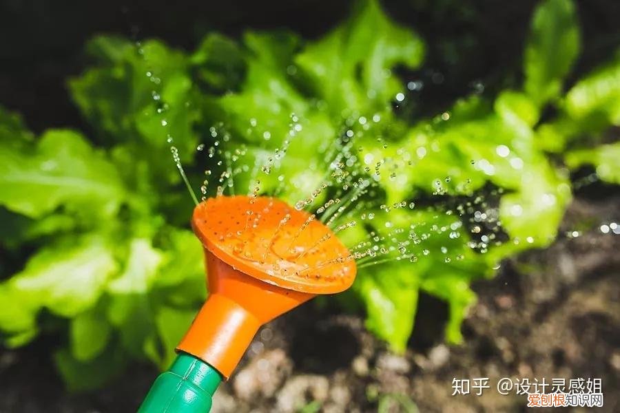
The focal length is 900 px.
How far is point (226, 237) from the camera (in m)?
0.439
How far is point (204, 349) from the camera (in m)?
0.442
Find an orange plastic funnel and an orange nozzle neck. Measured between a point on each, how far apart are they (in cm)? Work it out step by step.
Orange plastic funnel: at (258, 272), depth ≈ 42.6 cm
Orange nozzle neck: at (233, 314), depth ≈ 44.9 cm
Difference across the image ≈ 2.7 cm
Depth difference = 44.9 − 42.6 = 2.3 cm
Distance = √(difference across the image² + depth difference²) = √(2.7² + 2.3²) = 3.5 cm
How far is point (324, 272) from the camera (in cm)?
44.5
